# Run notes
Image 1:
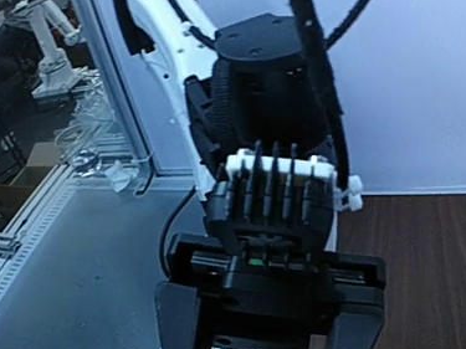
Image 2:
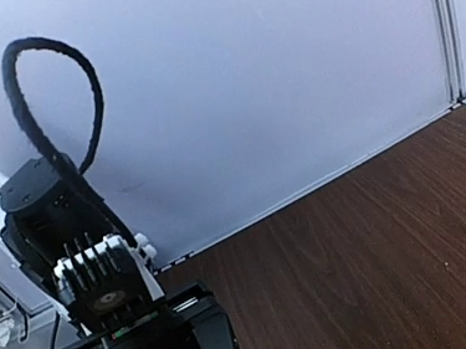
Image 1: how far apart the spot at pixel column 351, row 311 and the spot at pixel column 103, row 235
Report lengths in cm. Roughly 61.4 centimeters
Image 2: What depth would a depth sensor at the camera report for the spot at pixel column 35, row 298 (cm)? Roughly 75.0 centimeters
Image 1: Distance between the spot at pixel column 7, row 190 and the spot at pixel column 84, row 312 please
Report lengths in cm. Roughly 106.3 centimeters
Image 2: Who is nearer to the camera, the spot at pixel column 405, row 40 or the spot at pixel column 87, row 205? The spot at pixel column 87, row 205
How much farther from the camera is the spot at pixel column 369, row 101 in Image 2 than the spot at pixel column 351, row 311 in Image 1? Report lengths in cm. 60.1 centimeters
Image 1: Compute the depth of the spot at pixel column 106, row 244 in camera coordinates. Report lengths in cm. Roughly 68.9 centimeters
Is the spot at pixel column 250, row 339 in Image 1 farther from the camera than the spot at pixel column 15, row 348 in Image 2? Nope
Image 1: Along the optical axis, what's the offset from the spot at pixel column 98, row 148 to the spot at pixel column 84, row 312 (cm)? Roughly -35.0 centimeters
